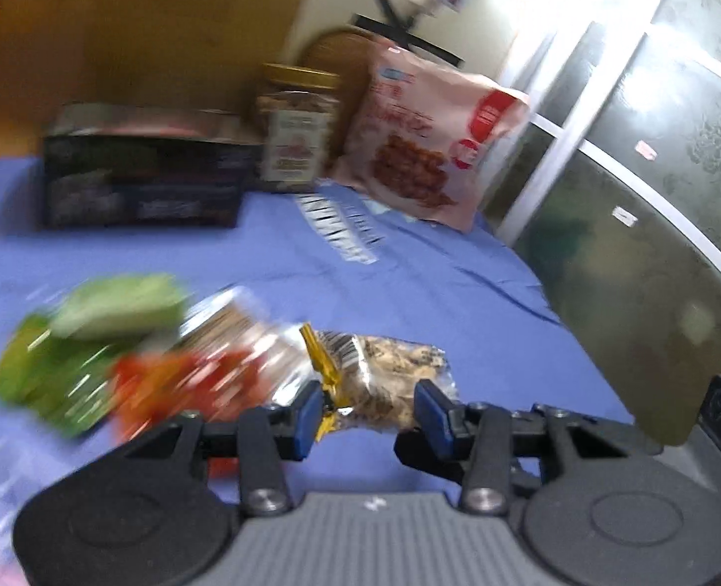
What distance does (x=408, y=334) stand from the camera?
0.31 metres

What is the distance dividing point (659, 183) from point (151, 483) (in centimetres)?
64.5

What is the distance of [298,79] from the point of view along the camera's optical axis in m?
0.37

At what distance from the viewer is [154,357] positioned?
185mm

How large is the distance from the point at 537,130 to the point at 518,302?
1.244ft

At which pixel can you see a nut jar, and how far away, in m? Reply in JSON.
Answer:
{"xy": [297, 130], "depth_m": 0.402}

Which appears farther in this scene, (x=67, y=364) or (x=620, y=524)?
(x=67, y=364)

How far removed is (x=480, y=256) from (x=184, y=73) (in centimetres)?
47.0

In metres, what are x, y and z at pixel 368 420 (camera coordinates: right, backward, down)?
(0.003, -0.146, 0.052)

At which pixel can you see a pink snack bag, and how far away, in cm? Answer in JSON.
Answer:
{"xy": [425, 140], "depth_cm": 46.4}

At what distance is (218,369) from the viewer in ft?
0.63

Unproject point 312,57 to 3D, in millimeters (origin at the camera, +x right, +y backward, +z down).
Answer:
(-69, -431, -322)

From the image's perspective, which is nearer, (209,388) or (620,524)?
(620,524)

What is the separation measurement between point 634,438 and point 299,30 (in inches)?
20.95

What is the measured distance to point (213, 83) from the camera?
1.304 ft

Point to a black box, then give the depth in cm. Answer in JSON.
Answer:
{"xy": [143, 185], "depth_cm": 27.1}

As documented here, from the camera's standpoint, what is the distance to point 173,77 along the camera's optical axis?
1.190 feet

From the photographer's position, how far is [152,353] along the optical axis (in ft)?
0.61

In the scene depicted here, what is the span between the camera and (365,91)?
1.589ft

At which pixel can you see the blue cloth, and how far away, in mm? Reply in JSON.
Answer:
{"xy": [415, 269], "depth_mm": 396}
